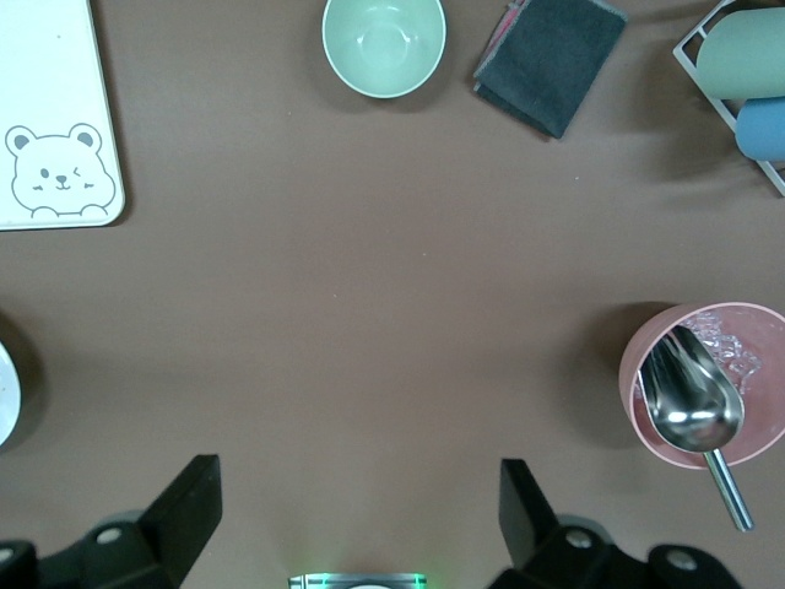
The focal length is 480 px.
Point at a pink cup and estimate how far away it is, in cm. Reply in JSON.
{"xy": [758, 328], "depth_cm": 53.0}
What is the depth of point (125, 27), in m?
0.498
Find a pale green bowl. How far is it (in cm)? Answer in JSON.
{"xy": [383, 43], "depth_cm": 49.5}
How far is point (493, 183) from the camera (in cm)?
54.3
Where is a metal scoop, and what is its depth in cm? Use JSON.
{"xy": [696, 405], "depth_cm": 53.2}
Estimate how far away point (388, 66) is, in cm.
50.0
